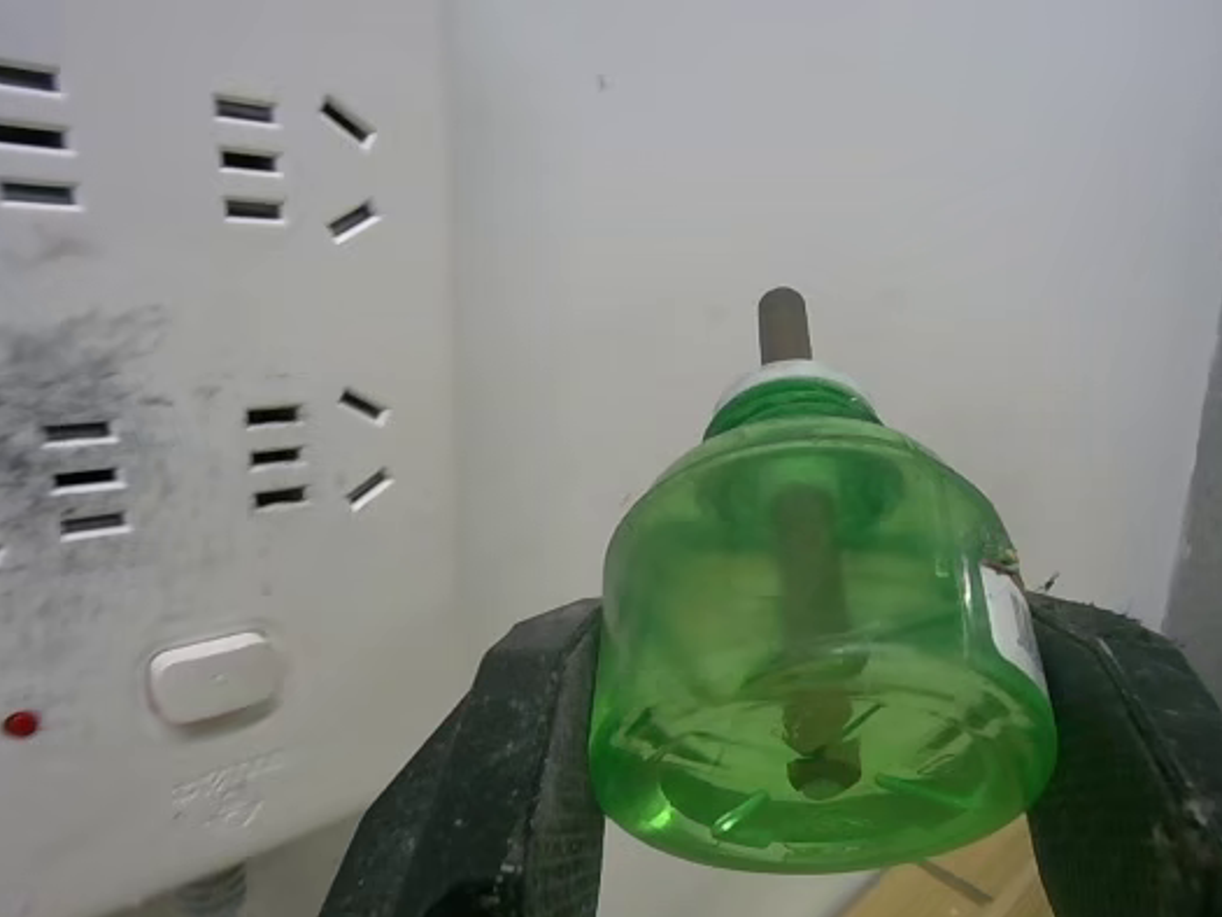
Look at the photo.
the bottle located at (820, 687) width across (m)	0.038
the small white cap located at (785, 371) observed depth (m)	0.103
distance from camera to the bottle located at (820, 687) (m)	0.072
